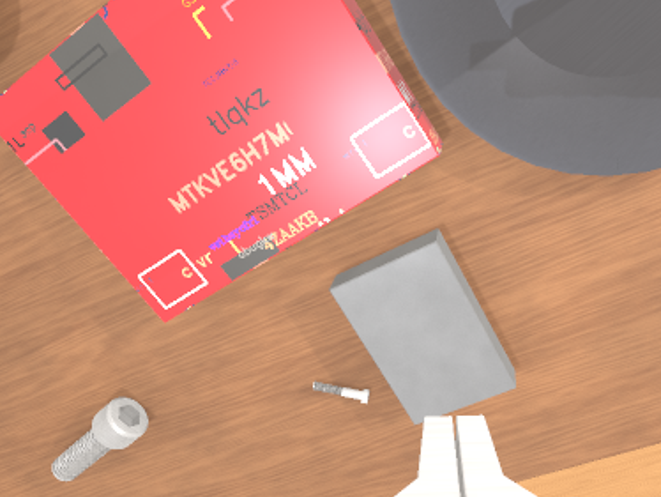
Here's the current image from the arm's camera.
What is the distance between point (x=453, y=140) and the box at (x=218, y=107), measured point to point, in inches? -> 4.9in.
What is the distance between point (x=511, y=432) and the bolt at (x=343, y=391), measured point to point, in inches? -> 4.6in.
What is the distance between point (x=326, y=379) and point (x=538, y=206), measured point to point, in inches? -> 7.1in.
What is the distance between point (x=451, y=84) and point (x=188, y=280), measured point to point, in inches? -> 7.3in.
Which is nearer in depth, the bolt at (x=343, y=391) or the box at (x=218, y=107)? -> The box.
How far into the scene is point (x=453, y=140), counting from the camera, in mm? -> 341mm.
